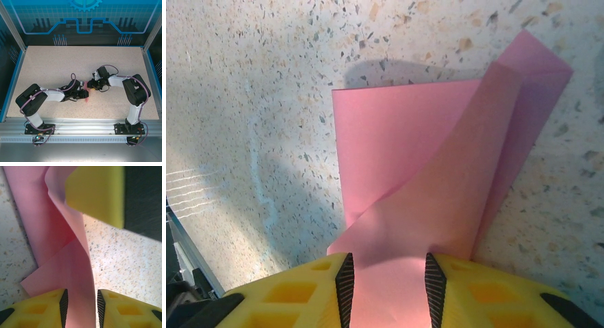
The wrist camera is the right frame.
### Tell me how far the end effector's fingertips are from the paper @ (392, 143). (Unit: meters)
Close to 0.043 meters.

